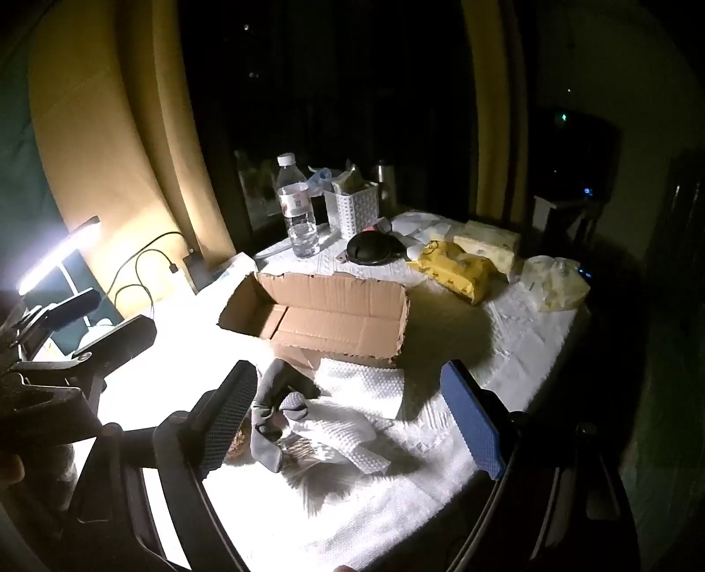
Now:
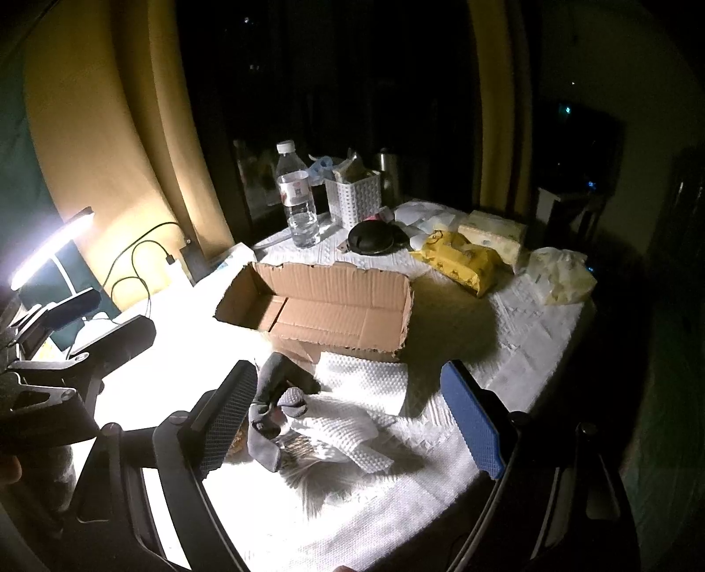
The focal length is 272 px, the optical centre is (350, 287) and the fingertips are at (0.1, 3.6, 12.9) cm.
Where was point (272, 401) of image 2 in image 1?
[274, 405]
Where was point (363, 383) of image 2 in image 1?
[361, 388]
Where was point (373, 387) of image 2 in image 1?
[371, 392]
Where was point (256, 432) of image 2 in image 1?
[258, 435]
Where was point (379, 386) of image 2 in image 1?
[377, 391]
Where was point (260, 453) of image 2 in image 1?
[262, 455]
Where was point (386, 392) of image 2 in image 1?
[383, 397]
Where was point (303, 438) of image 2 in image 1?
[304, 440]
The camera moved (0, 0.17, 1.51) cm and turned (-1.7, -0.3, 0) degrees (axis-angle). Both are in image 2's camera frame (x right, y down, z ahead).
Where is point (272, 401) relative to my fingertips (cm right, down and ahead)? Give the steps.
In image 1: (274, 405)
Lens distortion: small
With the camera's turn undone = (274, 405) rotated by (1.7, 0.3, 0) degrees = (276, 395)
Shift in y = 395 - 401 = -6 px, too small to triangulate
Estimated depth: about 26.4 cm
Right of the camera: about -8.3 cm
Down from the camera: about 12.2 cm
Offset = (right, down, depth) - fingertips = (-8.3, 12.2, 26.4) - (0.1, 3.6, 12.9) = (-8.4, 8.6, 13.5) cm
Is that point where the fingertips would close? no
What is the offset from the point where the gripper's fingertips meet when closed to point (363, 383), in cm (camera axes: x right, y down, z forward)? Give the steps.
In image 1: (361, 388)
Lens distortion: small
With the camera's turn undone = (361, 388) rotated by (1.7, 0.3, 0) degrees = (362, 379)
Shift in y = 379 - 383 = -4 px, too small to triangulate
Estimated depth: about 29.5 cm
Right of the camera: about 1.6 cm
Down from the camera: about 11.0 cm
Offset = (right, down, depth) - fingertips = (1.6, 11.0, 29.5) - (0.1, 3.6, 12.9) = (1.5, 7.4, 16.6) cm
Is that point where the fingertips would close? no
